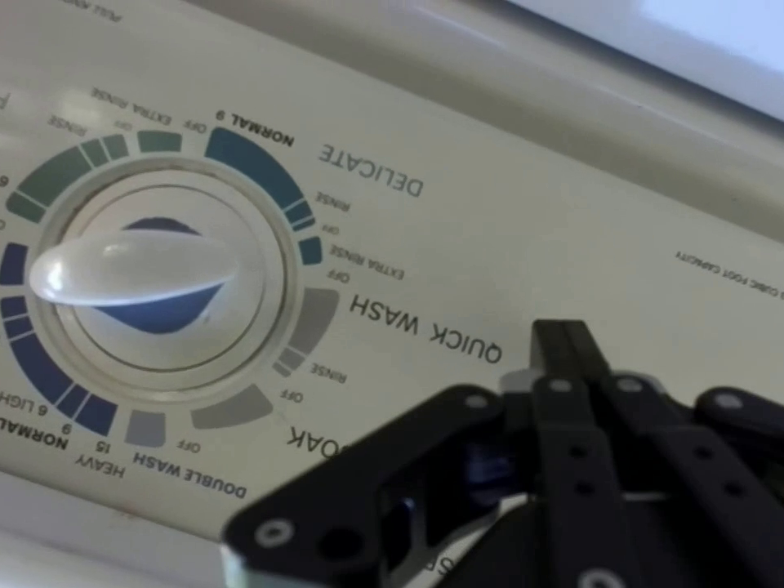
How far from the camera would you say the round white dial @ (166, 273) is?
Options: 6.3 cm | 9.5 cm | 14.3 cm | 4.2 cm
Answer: 14.3 cm
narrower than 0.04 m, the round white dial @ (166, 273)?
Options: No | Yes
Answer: Yes
